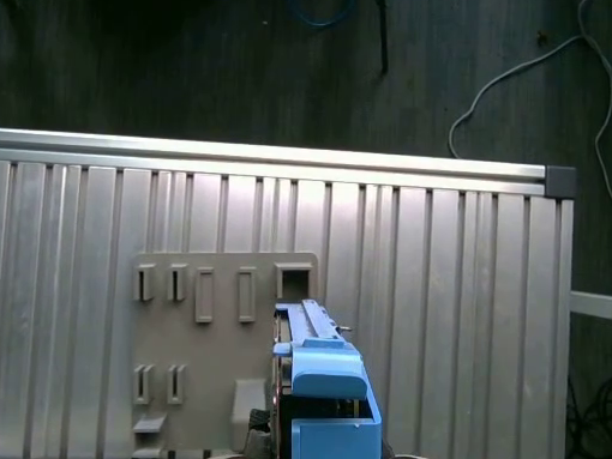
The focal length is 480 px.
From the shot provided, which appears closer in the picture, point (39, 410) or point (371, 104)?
point (39, 410)

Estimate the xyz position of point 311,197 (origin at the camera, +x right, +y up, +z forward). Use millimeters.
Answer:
(6, 37, 549)

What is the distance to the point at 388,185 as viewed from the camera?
22.00 inches

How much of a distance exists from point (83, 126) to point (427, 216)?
3.747ft

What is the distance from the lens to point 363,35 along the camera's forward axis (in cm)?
143.4

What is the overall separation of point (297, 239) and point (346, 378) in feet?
1.443

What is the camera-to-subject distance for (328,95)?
1416 mm

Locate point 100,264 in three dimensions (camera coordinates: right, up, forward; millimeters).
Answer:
(-231, -39, 522)

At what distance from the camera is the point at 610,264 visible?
1.495m

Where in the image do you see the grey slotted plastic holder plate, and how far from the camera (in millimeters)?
[222,340], 525 millimeters

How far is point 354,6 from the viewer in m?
1.434

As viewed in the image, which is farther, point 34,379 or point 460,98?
point 460,98

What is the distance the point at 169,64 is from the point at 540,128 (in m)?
1.142

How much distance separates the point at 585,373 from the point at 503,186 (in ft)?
3.925

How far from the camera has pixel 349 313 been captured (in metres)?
0.548

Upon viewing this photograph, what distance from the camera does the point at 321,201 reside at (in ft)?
1.806

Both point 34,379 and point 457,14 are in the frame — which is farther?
point 457,14

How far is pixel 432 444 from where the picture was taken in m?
0.550
